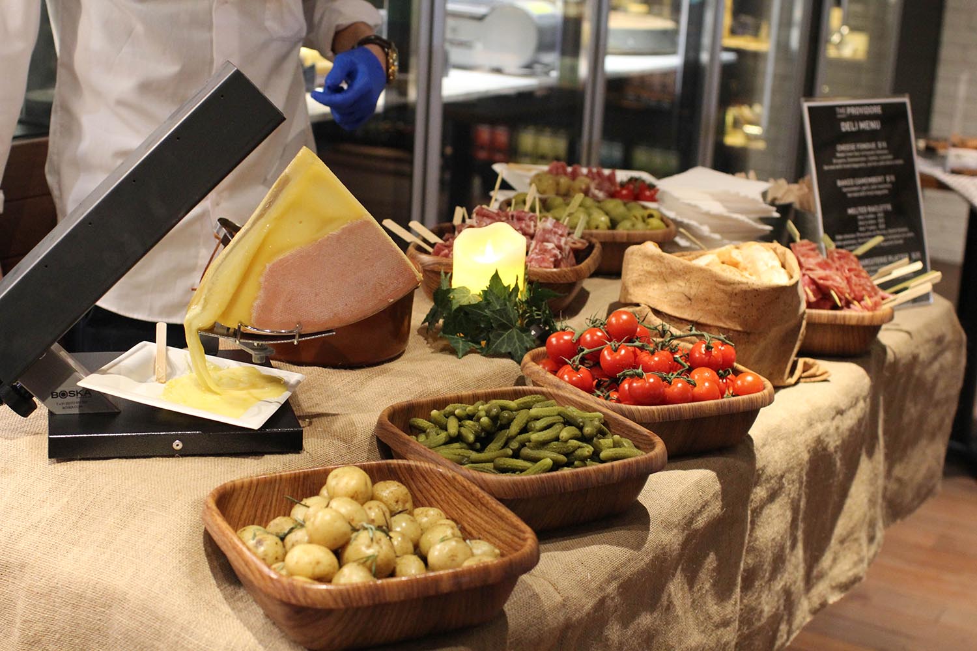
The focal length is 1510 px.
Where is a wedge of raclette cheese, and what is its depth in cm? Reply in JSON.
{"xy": [301, 263], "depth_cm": 142.5}
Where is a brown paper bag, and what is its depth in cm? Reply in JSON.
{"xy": [722, 304], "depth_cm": 170.0}
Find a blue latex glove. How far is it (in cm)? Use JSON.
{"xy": [355, 87], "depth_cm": 181.3}
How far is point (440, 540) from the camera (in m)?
1.189
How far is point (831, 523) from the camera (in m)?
1.832
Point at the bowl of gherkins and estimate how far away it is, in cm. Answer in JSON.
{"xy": [529, 451], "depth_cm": 135.0}
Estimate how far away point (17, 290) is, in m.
1.263
